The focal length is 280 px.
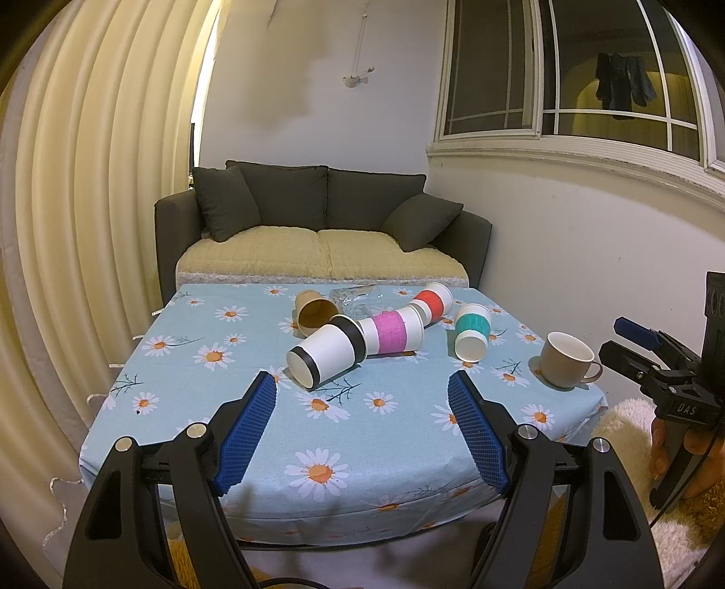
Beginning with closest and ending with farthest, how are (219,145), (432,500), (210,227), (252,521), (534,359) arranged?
(252,521), (432,500), (534,359), (210,227), (219,145)

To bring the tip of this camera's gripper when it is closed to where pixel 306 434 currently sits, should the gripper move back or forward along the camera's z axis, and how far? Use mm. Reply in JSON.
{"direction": "forward", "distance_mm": 146}

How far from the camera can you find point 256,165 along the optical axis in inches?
48.20

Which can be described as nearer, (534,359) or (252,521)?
(252,521)

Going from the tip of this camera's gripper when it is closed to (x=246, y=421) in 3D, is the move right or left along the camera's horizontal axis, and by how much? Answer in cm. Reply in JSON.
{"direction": "left", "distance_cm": 4.0}

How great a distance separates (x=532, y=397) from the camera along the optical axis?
361 millimetres

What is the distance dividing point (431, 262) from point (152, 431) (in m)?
1.060

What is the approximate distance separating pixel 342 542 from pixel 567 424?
378 millimetres

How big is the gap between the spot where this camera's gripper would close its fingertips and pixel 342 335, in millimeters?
230

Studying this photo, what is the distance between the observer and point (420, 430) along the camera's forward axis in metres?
0.301

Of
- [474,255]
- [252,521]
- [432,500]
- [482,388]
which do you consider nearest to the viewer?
[252,521]

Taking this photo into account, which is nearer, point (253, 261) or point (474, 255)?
point (253, 261)

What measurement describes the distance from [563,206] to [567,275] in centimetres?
23.1

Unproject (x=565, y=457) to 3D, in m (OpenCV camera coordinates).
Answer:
(0.065, 0.050, 0.063)

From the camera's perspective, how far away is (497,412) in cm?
8.5

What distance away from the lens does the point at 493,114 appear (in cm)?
96.8

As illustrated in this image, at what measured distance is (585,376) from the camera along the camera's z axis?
37.9 centimetres

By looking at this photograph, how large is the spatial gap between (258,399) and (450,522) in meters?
0.690

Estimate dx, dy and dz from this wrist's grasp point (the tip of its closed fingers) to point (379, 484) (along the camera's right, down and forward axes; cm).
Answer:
(1.5, 14.5, 10.4)

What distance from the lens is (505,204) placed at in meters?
0.991

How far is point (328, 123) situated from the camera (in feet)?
4.383

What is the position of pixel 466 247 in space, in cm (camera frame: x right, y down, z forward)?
(43.9, -24.0, 112.9)

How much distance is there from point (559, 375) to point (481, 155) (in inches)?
43.06

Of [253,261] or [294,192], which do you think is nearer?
[253,261]

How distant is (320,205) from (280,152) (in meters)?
0.412

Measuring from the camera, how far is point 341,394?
343mm

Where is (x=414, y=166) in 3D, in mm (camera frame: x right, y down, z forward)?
(309, -837, 1553)
